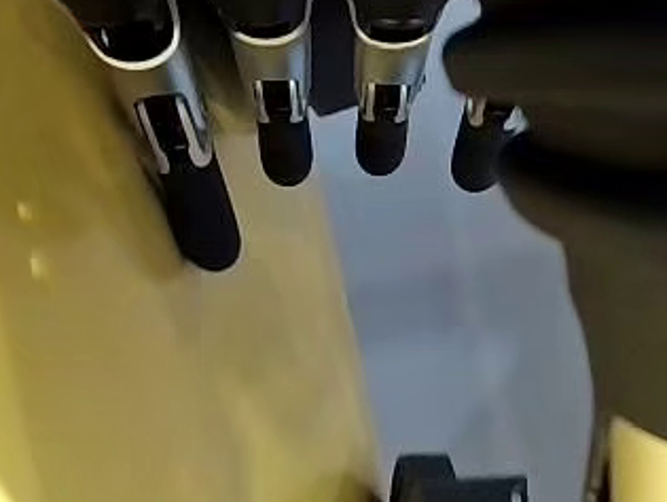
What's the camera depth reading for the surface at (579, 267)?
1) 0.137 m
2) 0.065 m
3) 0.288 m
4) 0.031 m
2)
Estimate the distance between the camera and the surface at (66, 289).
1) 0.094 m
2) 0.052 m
1)
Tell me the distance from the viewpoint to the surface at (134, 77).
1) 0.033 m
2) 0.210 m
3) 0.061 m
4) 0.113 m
4)
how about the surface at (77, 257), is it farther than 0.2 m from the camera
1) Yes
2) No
2)
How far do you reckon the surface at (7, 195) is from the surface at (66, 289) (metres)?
0.015 m.
